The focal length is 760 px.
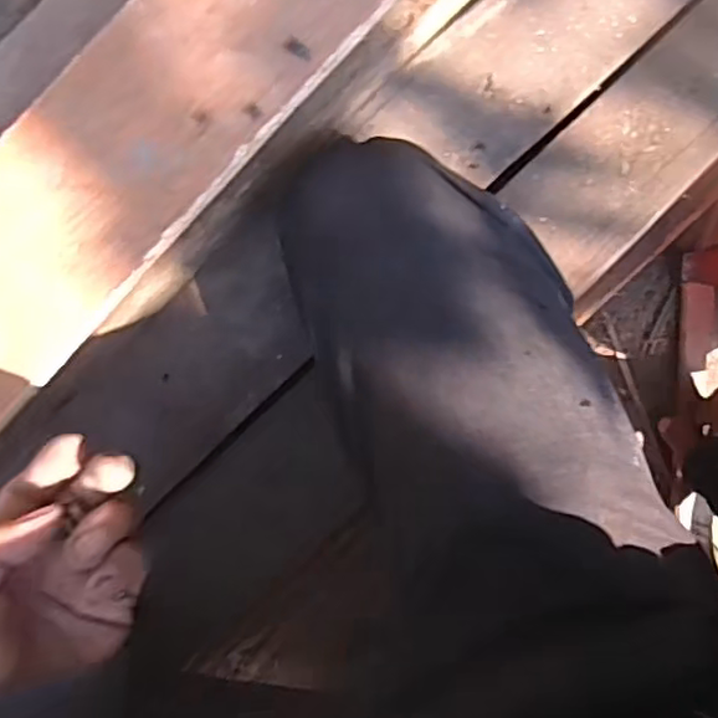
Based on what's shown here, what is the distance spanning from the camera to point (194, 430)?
0.587 meters

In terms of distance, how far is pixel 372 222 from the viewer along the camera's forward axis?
0.418 m

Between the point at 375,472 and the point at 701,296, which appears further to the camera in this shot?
the point at 701,296

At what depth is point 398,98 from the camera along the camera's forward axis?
21.02 inches

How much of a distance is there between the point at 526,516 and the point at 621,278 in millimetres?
286

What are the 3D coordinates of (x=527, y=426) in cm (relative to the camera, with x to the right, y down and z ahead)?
(9.1, 3.5, 40.0)

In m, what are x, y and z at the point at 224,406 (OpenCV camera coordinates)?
(-0.091, 0.032, 0.583)

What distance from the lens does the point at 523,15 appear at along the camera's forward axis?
20.30 inches

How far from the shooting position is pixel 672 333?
672 millimetres

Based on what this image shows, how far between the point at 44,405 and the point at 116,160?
213 mm

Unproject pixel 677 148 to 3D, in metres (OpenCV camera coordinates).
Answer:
(0.249, -0.166, 0.555)

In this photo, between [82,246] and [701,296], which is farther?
[701,296]

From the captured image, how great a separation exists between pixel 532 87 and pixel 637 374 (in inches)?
11.69

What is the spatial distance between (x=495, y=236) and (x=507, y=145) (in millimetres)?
130

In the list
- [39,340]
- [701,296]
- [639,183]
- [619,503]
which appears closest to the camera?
[619,503]

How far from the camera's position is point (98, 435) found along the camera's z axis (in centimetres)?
58.5

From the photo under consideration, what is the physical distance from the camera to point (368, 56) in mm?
473

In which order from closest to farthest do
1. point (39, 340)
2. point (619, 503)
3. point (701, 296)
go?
point (619, 503) < point (39, 340) < point (701, 296)

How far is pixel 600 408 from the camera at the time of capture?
0.432 meters

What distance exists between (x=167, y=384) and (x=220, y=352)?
0.142ft

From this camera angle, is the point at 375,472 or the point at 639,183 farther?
the point at 639,183

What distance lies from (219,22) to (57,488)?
0.248 meters

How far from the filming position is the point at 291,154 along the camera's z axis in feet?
1.624
